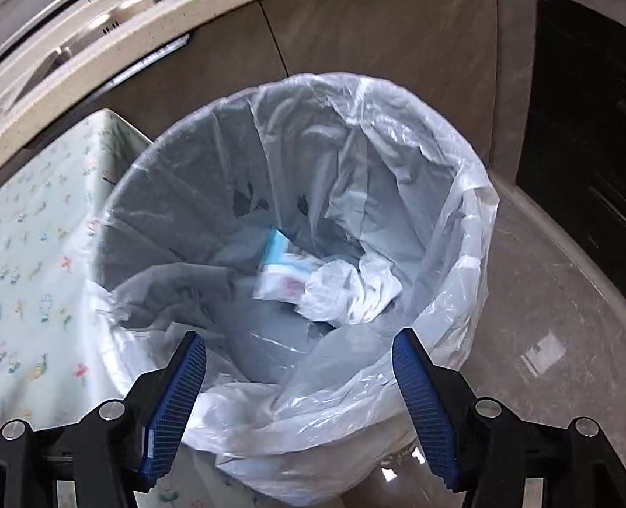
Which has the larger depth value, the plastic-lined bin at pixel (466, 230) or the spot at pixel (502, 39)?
Between the spot at pixel (502, 39) and the plastic-lined bin at pixel (466, 230), the one that lies farther from the camera is the spot at pixel (502, 39).

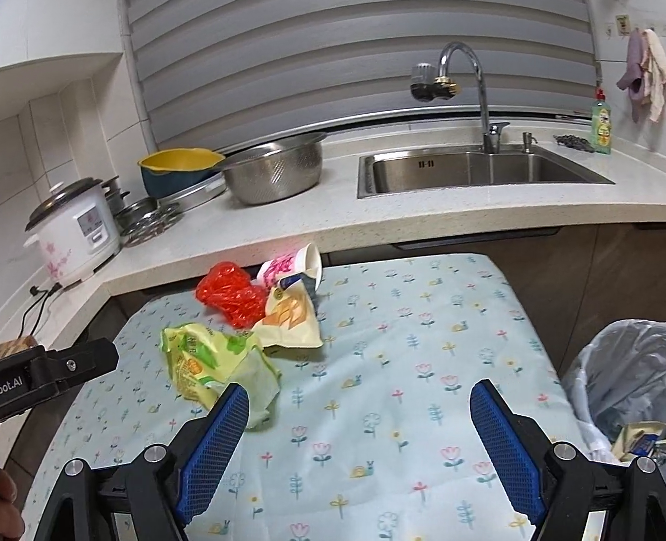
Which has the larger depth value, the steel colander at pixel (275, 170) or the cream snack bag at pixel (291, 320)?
Between the cream snack bag at pixel (291, 320) and the steel colander at pixel (275, 170), the one that lies farther from the camera is the steel colander.

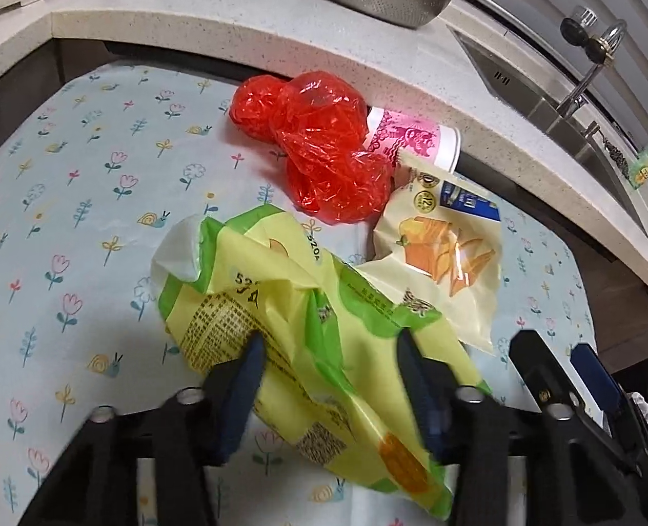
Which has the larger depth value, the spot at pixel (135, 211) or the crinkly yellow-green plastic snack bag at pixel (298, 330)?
Between the crinkly yellow-green plastic snack bag at pixel (298, 330) and the spot at pixel (135, 211), the one that lies farther from the camera is the spot at pixel (135, 211).

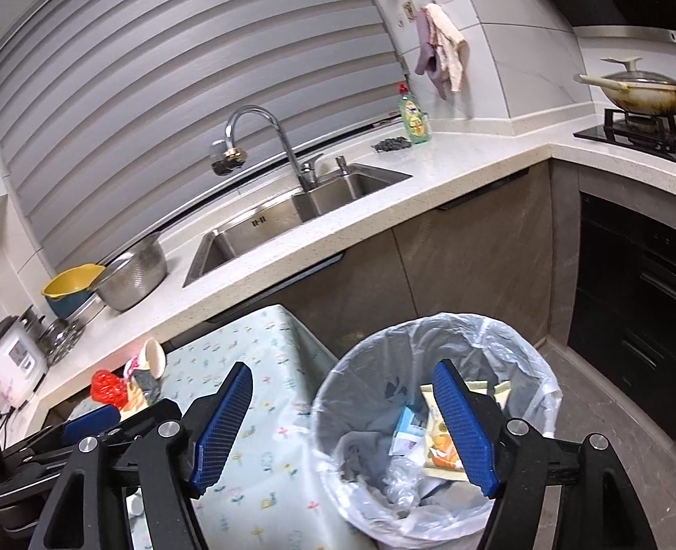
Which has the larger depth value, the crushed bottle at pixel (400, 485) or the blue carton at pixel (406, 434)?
Between the blue carton at pixel (406, 434) and the crushed bottle at pixel (400, 485), the one that lies farther from the camera is the blue carton.

